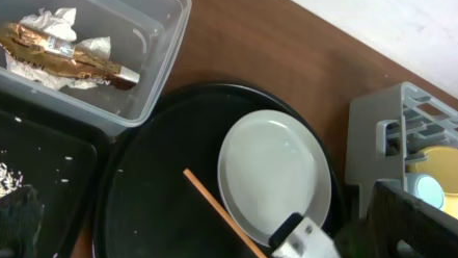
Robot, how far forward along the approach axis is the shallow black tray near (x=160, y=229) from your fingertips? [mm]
215
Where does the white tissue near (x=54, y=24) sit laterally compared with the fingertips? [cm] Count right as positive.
-17.6
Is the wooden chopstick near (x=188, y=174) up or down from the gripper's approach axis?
down
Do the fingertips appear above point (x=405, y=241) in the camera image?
yes
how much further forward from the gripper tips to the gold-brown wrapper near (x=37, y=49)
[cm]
27.3
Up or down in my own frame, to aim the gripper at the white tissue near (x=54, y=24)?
down
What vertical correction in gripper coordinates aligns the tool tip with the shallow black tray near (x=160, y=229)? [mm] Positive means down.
263
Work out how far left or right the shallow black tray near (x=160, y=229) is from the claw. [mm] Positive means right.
-59
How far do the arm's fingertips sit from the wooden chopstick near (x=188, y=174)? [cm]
35.0
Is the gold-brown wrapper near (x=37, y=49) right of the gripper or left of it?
left
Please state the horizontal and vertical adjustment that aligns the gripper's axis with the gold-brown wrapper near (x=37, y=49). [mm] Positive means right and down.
(-186, 55)
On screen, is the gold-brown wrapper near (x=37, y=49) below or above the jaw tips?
above
